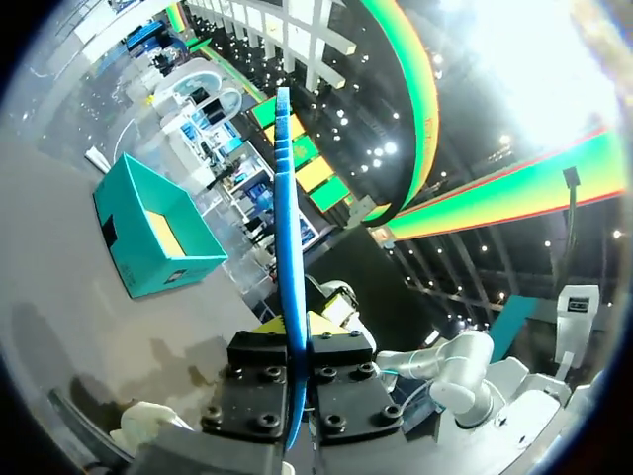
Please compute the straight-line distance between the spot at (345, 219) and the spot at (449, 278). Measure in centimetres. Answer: As the crow flies, the spot at (345, 219) to the spot at (449, 278) is 432.5 centimetres.
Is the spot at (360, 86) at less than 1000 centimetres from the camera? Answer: yes
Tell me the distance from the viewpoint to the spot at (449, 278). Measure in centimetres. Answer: In camera coordinates, the spot at (449, 278) has a depth of 585.4 centimetres.
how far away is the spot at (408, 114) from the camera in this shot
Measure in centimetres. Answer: Seen from the camera, the spot at (408, 114) lies at a depth of 382.1 centimetres.
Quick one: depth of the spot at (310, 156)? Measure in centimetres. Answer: The spot at (310, 156) sits 734.9 centimetres from the camera.
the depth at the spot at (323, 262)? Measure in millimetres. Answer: Looking through the camera, the spot at (323, 262) is about 2228 millimetres away.
